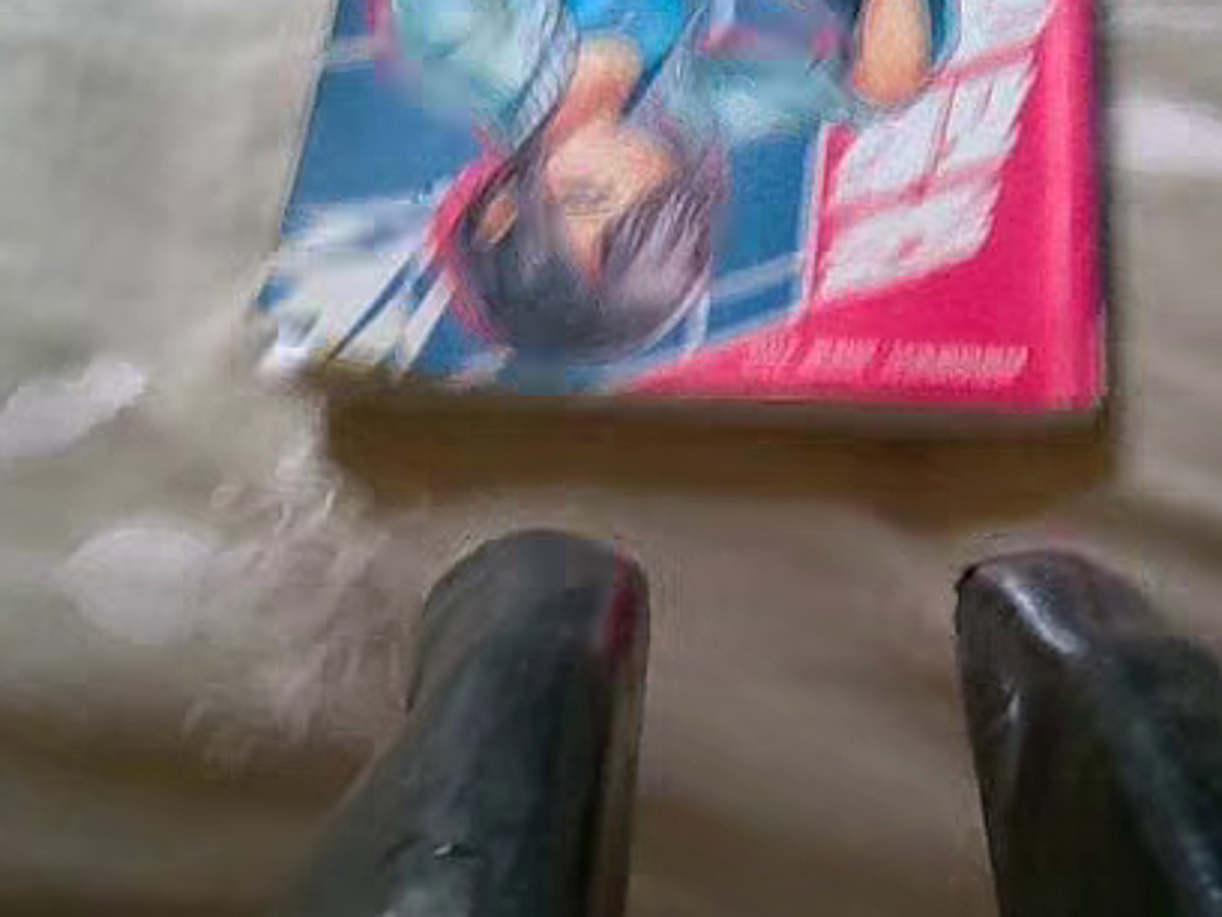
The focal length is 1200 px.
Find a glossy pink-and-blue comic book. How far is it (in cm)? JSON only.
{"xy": [717, 103], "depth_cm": 23.5}
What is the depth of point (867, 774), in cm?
21.4
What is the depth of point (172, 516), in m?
0.227
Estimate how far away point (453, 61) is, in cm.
23.4
